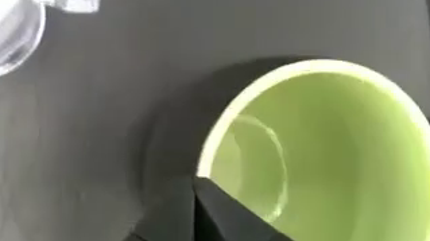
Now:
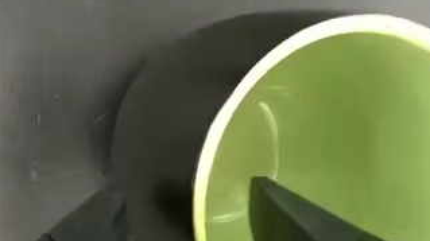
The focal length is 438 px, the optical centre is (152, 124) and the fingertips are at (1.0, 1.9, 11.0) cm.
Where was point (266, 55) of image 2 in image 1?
[241, 93]
